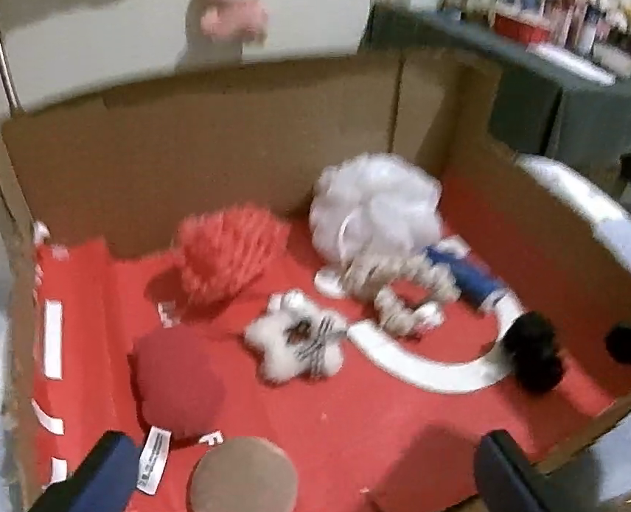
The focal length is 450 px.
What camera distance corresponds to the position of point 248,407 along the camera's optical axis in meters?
0.237

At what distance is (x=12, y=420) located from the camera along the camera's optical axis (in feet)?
0.493

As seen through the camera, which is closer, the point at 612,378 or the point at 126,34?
the point at 612,378

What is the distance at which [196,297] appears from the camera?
26.8 centimetres

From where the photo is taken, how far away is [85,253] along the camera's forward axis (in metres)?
0.290

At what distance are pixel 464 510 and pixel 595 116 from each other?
3.046 feet

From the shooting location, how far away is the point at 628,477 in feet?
0.688

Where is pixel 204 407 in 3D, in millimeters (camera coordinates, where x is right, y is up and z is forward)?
(-56, -76, 214)

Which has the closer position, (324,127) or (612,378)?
(612,378)

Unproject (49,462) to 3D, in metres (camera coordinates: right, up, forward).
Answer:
(-0.125, -0.093, 0.169)

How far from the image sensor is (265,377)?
24.7 cm

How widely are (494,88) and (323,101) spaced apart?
0.141 metres

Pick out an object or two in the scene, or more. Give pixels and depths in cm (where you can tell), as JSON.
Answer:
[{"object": "white furry toy", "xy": [295, 345], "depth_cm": 25.5}, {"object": "white mesh pouf", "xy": [373, 201]}, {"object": "blue roll", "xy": [473, 275], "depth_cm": 31.2}, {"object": "cardboard box", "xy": [194, 145], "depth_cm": 29.4}, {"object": "cream rope ring", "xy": [399, 289]}, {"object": "dark red cushion", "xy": [178, 384], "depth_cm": 21.6}]

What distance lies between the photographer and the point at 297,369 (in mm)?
247

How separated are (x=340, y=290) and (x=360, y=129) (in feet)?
0.420

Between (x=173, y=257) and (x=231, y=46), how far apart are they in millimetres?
949

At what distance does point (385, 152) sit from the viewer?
1.203 feet

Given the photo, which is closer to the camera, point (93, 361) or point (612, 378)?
point (93, 361)
